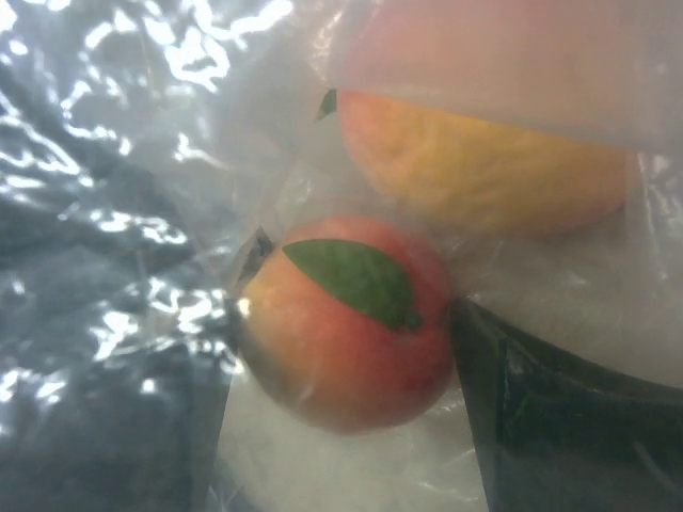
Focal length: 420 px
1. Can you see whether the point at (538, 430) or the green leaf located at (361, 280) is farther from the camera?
green leaf located at (361, 280)
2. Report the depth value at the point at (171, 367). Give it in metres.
0.09
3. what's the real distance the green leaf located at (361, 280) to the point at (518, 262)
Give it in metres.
0.06
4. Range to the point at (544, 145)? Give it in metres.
0.11
